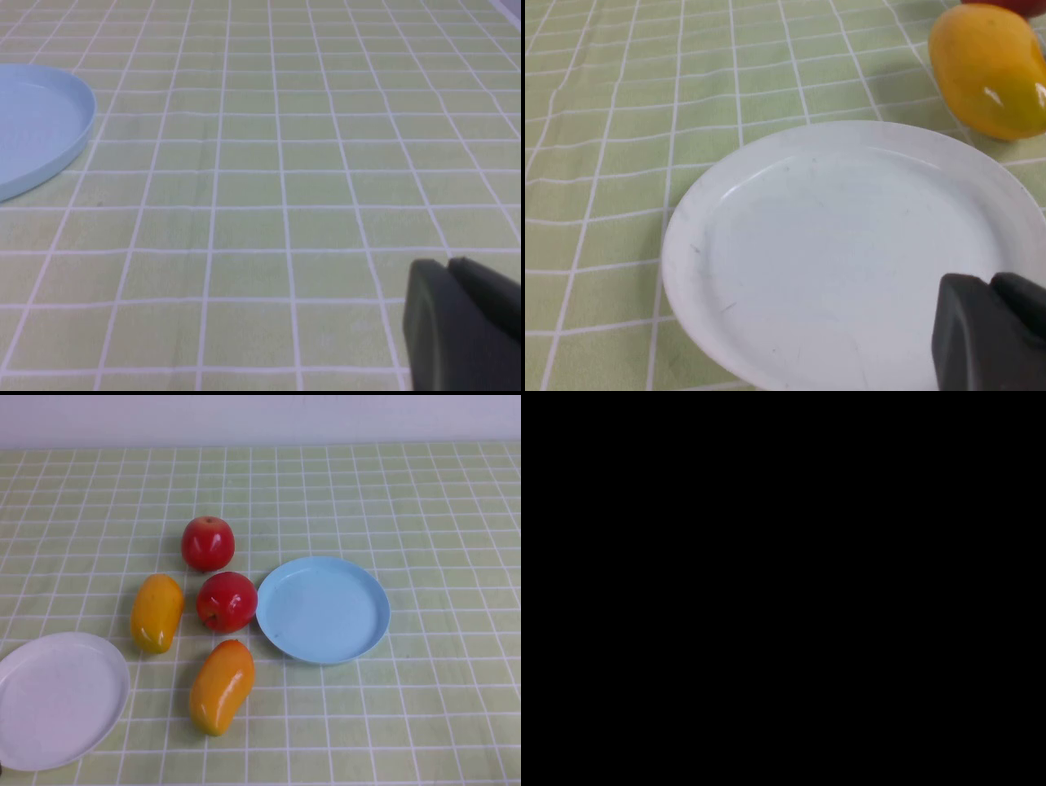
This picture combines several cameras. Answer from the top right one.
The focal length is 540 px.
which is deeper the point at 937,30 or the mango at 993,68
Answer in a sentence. In this photo, of the point at 937,30 and the mango at 993,68, the more distant one is the point at 937,30.
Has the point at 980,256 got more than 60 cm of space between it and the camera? Nope.
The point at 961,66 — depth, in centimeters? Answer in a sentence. The range from the camera to the point at 961,66 is 32.4 cm.
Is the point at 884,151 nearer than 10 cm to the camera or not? Nope.
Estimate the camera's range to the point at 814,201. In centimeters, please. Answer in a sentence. From the lens, the point at 814,201 is about 31.2 cm away.
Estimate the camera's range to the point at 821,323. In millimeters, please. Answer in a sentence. The point at 821,323 lies at roughly 251 mm from the camera.
